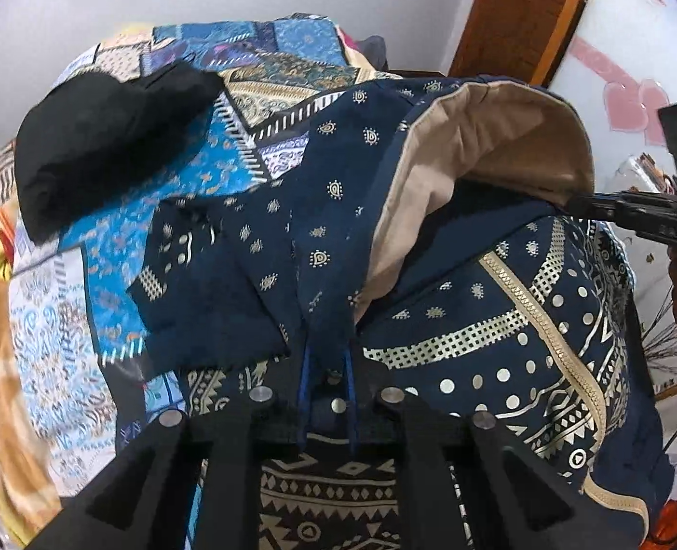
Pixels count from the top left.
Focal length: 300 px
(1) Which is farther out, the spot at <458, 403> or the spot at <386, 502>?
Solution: spot at <458, 403>
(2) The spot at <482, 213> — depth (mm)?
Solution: 187
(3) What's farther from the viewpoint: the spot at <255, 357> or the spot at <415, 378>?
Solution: spot at <255, 357>
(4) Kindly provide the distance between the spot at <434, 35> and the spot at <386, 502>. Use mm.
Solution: 2427
